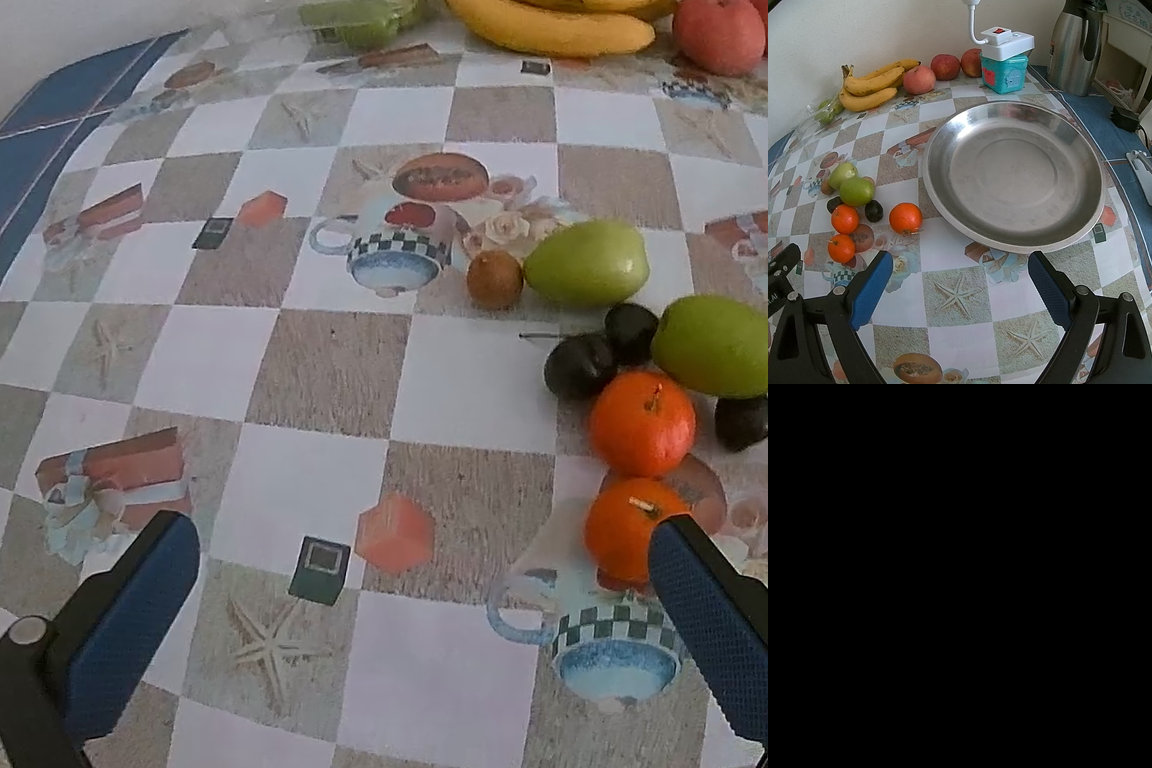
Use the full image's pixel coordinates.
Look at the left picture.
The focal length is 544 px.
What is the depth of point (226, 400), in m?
0.238
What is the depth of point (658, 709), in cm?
14.9
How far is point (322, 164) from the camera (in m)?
0.311
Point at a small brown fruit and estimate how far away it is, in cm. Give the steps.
Location: (494, 280)
Opposite edges: (495, 250), (495, 311)
Apparent size = 311 − 250 = 61 px
Real size ≈ 2.7 cm
Depth = focal length × real size ÷ apparent size = 544 × 2.7 ÷ 61 = 24.1 cm
